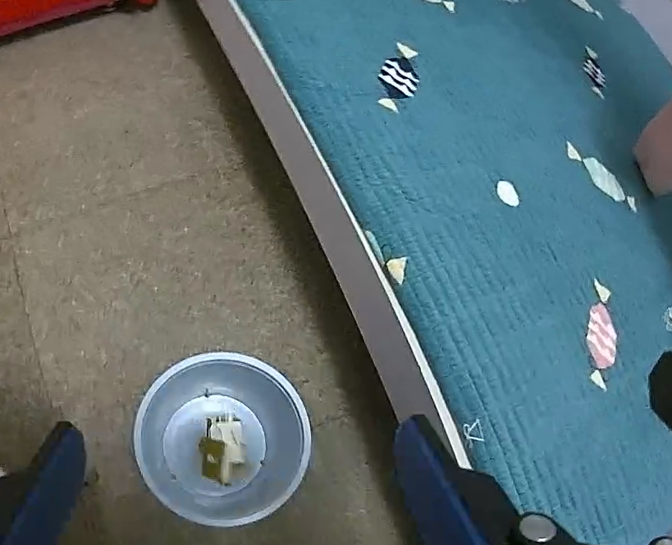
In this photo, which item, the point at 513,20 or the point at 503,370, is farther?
the point at 513,20

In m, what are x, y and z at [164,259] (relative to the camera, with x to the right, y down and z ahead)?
(-0.348, -0.028, 0.987)

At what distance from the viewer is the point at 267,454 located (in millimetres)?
852

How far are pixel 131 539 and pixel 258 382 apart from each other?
405mm

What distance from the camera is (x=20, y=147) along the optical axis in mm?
984

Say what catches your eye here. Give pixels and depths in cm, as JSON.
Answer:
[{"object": "teal bed", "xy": [497, 142], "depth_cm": 76.8}, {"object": "light blue bin", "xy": [222, 438], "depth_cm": 85.6}]

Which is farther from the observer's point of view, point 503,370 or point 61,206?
point 61,206

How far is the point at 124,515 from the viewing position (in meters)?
0.79

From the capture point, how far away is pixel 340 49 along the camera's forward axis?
2.474 feet

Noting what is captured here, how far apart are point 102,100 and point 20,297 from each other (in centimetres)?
53.0

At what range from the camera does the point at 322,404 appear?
3.181 feet

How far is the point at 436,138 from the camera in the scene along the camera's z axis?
730mm

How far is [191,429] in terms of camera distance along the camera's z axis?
2.790 feet

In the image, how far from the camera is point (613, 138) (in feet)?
2.90

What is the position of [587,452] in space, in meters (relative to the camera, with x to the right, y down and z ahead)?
(0.358, 0.238, 0.605)

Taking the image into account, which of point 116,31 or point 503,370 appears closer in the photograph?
point 503,370

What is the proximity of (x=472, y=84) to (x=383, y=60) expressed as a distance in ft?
0.54
